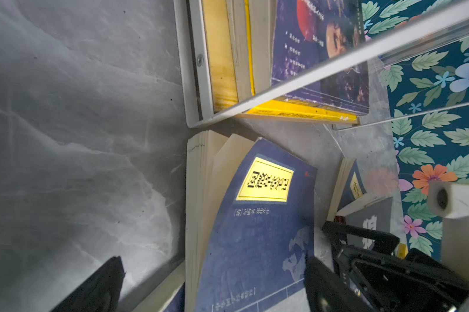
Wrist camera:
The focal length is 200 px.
Lining up the fingers on the cover at <319, 20> means moving them 9 centimeters to the right and 11 centimeters up.
The lateral shift required before the jaws line up with the yellow label at <266, 182> is 4 centimeters to the right.
The axial distance from the jaws to the cover at <319, 20> is 14 centimeters.
The along-axis distance from the fingertips to the yellow label at <266, 182> works out to 7 centimeters.
